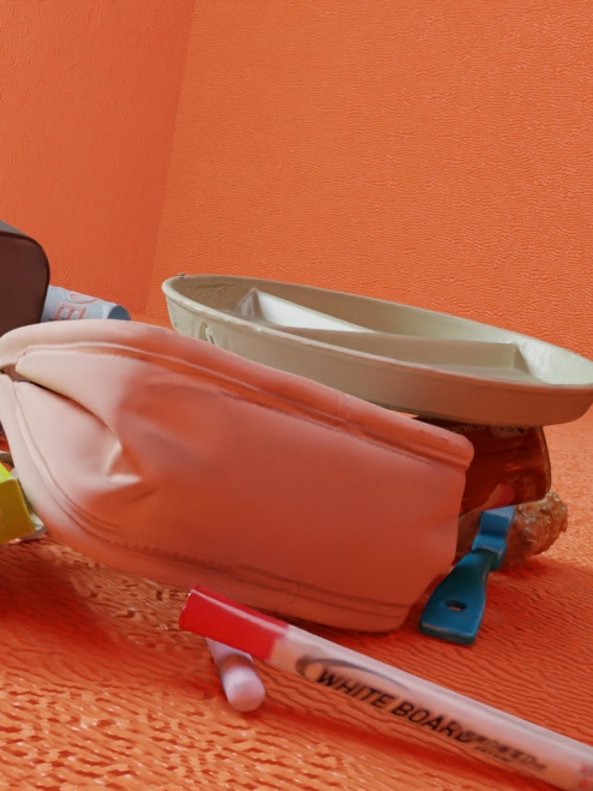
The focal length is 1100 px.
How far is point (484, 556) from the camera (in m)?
0.575
